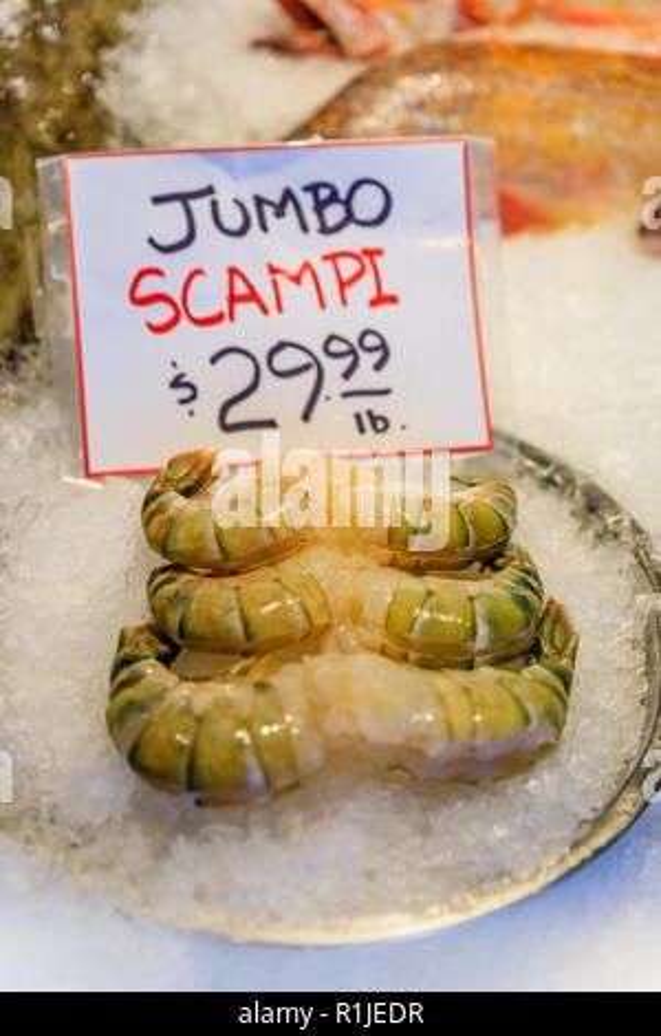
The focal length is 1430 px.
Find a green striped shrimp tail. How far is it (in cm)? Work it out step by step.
Pixel: (199, 726)
Endpoints: (113, 680), (298, 781)
Apparent span = sqrt((298 - 113)^2 + (781 - 680)^2) = 211 px
Actual span ≈ 5.9 cm
Distance = focal length * actual span / apparent span = 1430 * 5.9 / 211 = 40.0 cm
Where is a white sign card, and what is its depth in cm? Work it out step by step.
Pixel: (274, 298)
Endpoints: (76, 303), (477, 298)
Apparent span = sqrt((477 - 76)^2 + (303 - 298)^2) = 401 px
Actual span ≈ 14.7 cm
Distance = focal length * actual span / apparent span = 1430 * 14.7 / 401 = 52.4 cm
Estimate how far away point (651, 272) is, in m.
0.62
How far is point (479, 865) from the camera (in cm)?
40.9
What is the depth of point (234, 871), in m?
0.41
